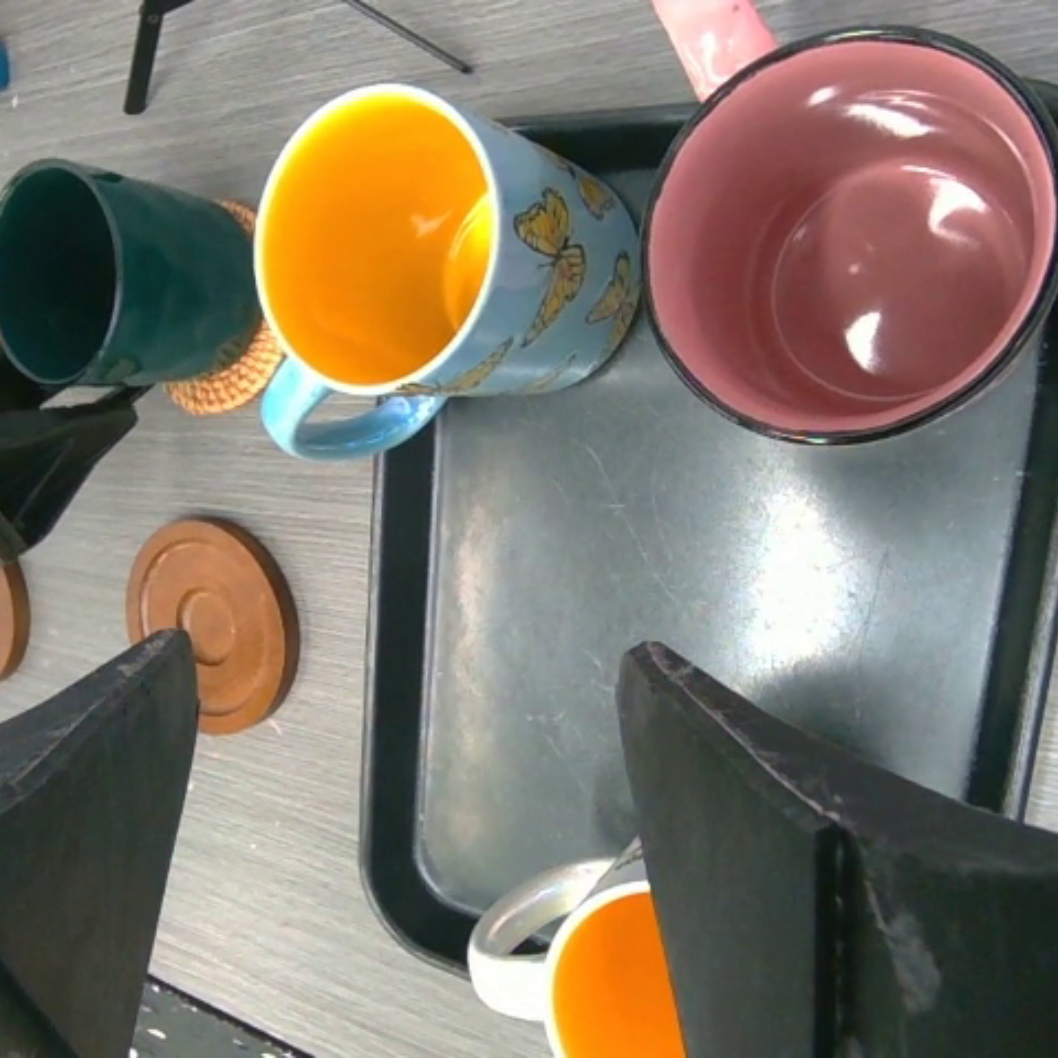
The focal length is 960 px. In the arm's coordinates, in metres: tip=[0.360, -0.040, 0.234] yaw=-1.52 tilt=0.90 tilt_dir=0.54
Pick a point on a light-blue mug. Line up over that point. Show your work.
Light-blue mug: at (446, 243)
Going straight down, the gripper lands at: (734, 533)
Gap right in the image: about -0.089 m
Gap up in the image: about 0.101 m
Image right, in the arm's axes = (cos(yaw), sin(yaw)) = (cos(-1.52), sin(-1.52)) = (0.051, -0.999)
Image up, in the arm's axes = (-sin(yaw), cos(yaw)) = (0.999, 0.051)
Move = gap right * image right + gap up * image up = -0.089 * (0.051, -0.999) + 0.101 * (0.999, 0.051) = (0.096, 0.094) m
New position = tip + move = (0.360, -0.040) + (0.096, 0.094) = (0.456, 0.054) m
Length of the move = sqrt(0.096^2 + 0.094^2) = 0.134 m
Lined up before moving (within 0.02 m)? 0.134 >= 0.02, so no
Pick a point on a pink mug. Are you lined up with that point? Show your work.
Pink mug: at (860, 203)
Going straight down, the gripper lands at: (734, 533)
Gap right in the image: about 0.039 m
Gap up in the image: about 0.107 m
Image right, in the arm's axes = (cos(yaw), sin(yaw)) = (cos(-1.52), sin(-1.52)) = (0.051, -0.999)
Image up, in the arm's axes = (-sin(yaw), cos(yaw)) = (0.999, 0.051)
Move = gap right * image right + gap up * image up = 0.039 * (0.051, -0.999) + 0.107 * (0.999, 0.051) = (0.109, -0.034) m
New position = tip + move = (0.360, -0.040) + (0.109, -0.034) = (0.469, -0.074) m
Length of the move = sqrt(0.109^2 + (-0.034)^2) = 0.114 m
Lined up (within 0.02 m)? 0.114 >= 0.02, so no
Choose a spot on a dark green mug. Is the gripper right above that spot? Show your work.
Dark green mug: at (122, 254)
Going straight down, the gripper lands at: (734, 533)
Gap right in the image: about -0.210 m
Gap up in the image: about 0.103 m
Image right, in the arm's axes = (cos(yaw), sin(yaw)) = (cos(-1.52), sin(-1.52)) = (0.051, -0.999)
Image up, in the arm's axes = (-sin(yaw), cos(yaw)) = (0.999, 0.051)
Move = gap right * image right + gap up * image up = -0.210 * (0.051, -0.999) + 0.103 * (0.999, 0.051) = (0.092, 0.215) m
New position = tip + move = (0.360, -0.040) + (0.092, 0.215) = (0.452, 0.175) m
Length of the move = sqrt(0.092^2 + 0.215^2) = 0.234 m
Lined up (within 0.02 m)? 0.234 >= 0.02, so no
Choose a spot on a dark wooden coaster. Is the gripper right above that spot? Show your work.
Dark wooden coaster: at (206, 589)
Going straight down, the gripper lands at: (734, 533)
Gap right in the image: about -0.257 m
Gap up in the image: about -0.042 m
Image right, in the arm's axes = (cos(yaw), sin(yaw)) = (cos(-1.52), sin(-1.52)) = (0.051, -0.999)
Image up, in the arm's axes = (-sin(yaw), cos(yaw)) = (0.999, 0.051)
Move = gap right * image right + gap up * image up = -0.257 * (0.051, -0.999) + (-0.042) * (0.999, 0.051) = (-0.055, 0.255) m
New position = tip + move = (0.360, -0.040) + (-0.055, 0.255) = (0.305, 0.215) m
Length of the move = sqrt((-0.055)^2 + 0.255^2) = 0.261 m
Lined up (within 0.02 m)? 0.261 >= 0.02, so no
